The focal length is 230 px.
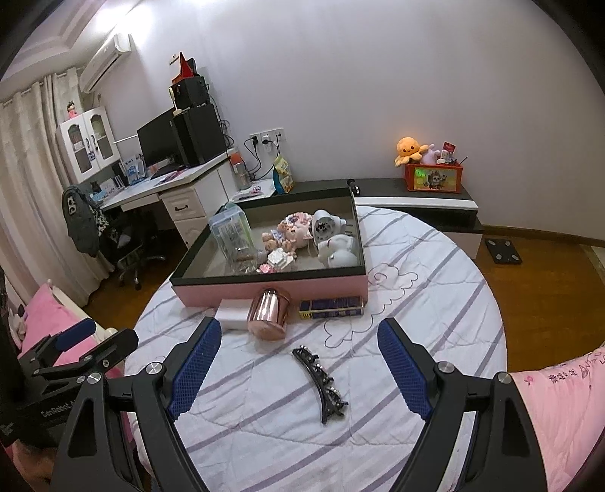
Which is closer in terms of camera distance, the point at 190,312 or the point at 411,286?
the point at 411,286

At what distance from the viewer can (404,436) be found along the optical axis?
14.6cm

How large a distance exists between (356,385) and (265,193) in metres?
1.308

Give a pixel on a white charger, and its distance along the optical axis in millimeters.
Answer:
[231,315], 286 millimeters

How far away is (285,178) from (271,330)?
1.271 meters

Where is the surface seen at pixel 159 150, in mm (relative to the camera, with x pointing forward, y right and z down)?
(1430, -1077, -845)

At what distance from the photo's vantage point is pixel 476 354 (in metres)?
0.181

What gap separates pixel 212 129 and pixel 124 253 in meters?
1.200

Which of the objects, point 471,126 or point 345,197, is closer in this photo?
point 345,197

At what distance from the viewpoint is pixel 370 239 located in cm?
37.6

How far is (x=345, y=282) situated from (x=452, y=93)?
1.396 m

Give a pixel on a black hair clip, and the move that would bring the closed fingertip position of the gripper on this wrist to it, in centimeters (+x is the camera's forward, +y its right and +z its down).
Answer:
[320, 383], offset (7.5, 2.1, 8.4)

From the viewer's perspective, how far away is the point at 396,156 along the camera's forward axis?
1.225m

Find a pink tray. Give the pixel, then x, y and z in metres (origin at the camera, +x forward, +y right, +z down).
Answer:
[333,286], at (0.273, 0.042, 0.031)

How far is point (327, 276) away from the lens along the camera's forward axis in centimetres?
26.6

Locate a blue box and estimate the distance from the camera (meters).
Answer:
[331, 307], 0.274 meters

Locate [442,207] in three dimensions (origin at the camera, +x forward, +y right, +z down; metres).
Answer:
(0.978, 0.718, -0.258)

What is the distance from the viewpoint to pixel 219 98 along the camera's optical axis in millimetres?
1241

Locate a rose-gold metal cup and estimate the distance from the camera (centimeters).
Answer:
(269,316), 25.3 centimeters

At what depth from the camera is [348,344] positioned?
0.242 meters

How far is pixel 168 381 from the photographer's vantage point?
6.4 centimetres

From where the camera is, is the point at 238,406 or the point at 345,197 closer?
the point at 238,406
